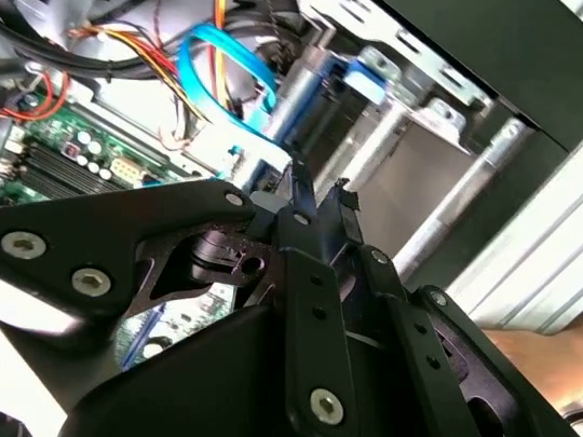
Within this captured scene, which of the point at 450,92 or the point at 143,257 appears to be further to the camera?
the point at 450,92

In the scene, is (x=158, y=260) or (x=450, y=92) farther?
(x=450, y=92)

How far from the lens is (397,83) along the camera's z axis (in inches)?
6.99

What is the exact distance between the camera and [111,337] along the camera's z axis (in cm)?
7.0

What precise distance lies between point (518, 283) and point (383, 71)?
31.9cm

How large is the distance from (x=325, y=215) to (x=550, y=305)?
0.370 metres

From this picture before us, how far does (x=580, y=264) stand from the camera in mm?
399

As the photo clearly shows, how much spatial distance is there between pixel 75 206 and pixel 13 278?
2.2cm

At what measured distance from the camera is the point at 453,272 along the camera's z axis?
0.191 metres

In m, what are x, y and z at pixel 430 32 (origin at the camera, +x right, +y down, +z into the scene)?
(0.050, -0.066, 0.154)

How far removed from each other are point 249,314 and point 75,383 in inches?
1.30

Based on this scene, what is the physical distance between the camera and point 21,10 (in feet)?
0.810

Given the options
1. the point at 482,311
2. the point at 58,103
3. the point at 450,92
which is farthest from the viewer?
the point at 482,311

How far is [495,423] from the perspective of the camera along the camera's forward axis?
9.4 cm

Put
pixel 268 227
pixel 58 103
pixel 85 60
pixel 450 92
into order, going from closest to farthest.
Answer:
pixel 268 227, pixel 450 92, pixel 85 60, pixel 58 103

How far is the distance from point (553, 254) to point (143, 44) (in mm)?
384

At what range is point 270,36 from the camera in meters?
0.249

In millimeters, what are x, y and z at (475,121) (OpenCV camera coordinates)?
(75, -40, 174)

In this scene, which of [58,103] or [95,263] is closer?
[95,263]

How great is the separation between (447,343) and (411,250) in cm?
8.7

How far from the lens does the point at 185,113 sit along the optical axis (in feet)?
0.986

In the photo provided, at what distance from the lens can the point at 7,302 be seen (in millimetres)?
63

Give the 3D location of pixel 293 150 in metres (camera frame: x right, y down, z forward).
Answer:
(0.001, -0.029, 0.183)
